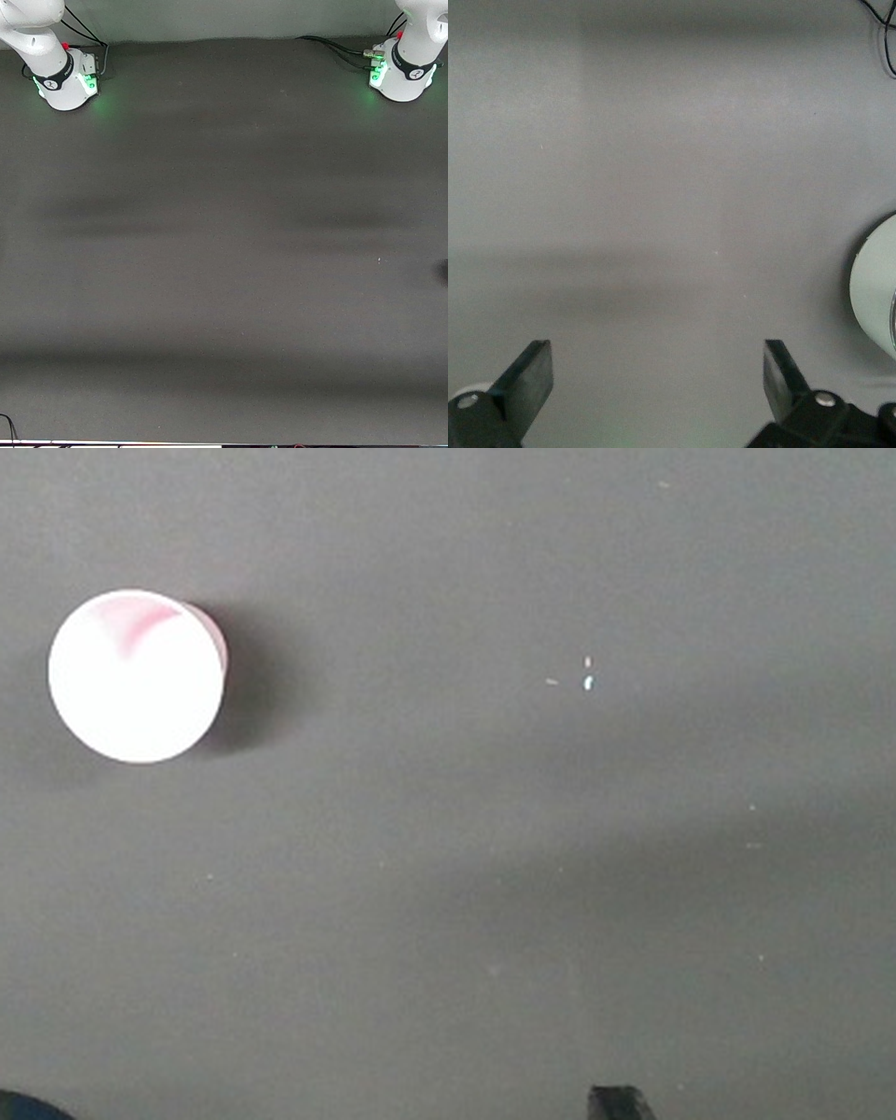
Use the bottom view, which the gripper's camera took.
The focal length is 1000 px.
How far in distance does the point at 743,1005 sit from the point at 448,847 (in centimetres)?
19.1

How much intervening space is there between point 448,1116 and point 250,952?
0.497 ft

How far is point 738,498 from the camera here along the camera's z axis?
50.4 centimetres

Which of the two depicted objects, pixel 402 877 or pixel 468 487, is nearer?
pixel 468 487

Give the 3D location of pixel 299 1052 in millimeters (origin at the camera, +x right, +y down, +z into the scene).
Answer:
(-86, 153, 565)

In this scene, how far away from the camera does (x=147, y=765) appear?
20.48 inches

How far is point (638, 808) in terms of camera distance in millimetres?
540

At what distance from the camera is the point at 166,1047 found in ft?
1.836

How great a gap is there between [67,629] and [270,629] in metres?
0.114

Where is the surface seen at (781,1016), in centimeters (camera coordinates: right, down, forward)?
(18.6, 13.0, 57.5)

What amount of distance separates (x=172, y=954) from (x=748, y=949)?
1.046 ft

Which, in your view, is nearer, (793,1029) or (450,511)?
(450,511)

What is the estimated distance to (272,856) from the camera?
0.536 metres

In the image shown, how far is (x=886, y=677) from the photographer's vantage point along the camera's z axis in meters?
0.531

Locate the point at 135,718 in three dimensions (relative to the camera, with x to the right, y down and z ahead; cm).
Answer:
(-14.3, -3.0, 44.4)

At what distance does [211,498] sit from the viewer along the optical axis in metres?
0.489

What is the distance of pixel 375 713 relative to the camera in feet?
1.707

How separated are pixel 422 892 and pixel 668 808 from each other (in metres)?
0.139

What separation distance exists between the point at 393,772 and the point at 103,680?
0.158 m

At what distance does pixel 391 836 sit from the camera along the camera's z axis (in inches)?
21.14

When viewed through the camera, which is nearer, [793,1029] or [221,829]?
[221,829]
